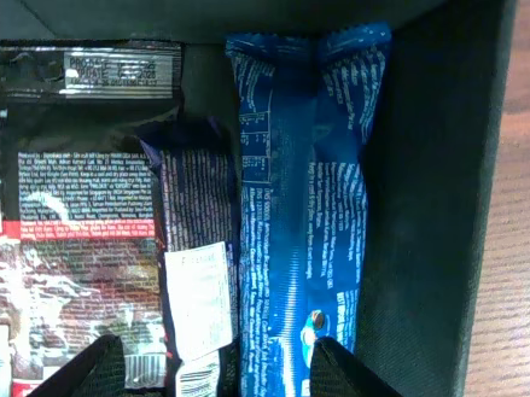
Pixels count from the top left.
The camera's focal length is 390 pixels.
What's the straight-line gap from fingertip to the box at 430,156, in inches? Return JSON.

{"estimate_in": 3.2}

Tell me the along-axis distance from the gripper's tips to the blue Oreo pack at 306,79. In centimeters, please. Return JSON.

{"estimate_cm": 6.7}

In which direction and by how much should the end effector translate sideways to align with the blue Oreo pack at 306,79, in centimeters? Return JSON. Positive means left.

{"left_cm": -3.1}

